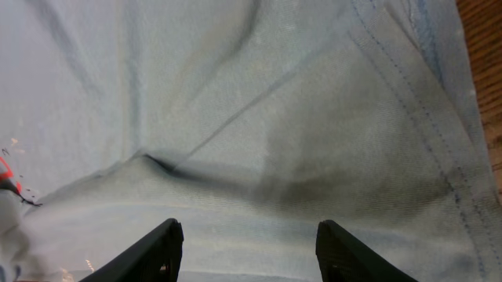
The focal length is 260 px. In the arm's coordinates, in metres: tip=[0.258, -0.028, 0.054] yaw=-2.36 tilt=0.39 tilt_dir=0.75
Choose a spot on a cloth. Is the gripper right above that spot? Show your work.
Cloth: at (293, 105)
Spot straight below the gripper: (291, 157)
Offset right in the picture ≈ -0.001 m
Offset up in the picture ≈ 0.032 m
Picture right, in the arm's axes = (cos(yaw), sin(yaw)) = (cos(-2.36), sin(-2.36)) = (-0.710, -0.704)
Picture up, in the arm's axes = (-sin(yaw), cos(yaw)) = (0.704, -0.710)
Move = offset right × picture right + offset up × picture up = -0.001 × (-0.710, -0.704) + 0.032 × (0.704, -0.710) = (0.023, -0.022) m
New position = tip + move = (0.258, -0.028) + (0.023, -0.022) = (0.281, -0.050) m
Length of the move = √(0.023² + (-0.022)²) = 0.032 m
Lined up (within 0.02 m)? 0.032 ≥ 0.02, so no
